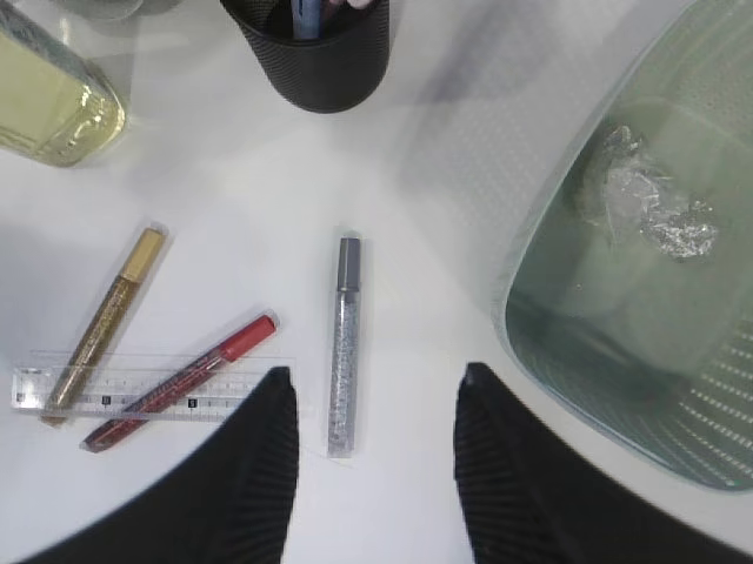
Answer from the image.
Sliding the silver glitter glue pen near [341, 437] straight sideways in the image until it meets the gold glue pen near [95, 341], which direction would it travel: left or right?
Left

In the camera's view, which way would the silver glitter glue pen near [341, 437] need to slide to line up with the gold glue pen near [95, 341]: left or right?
Left

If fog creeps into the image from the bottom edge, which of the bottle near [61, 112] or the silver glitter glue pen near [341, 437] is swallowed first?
The silver glitter glue pen

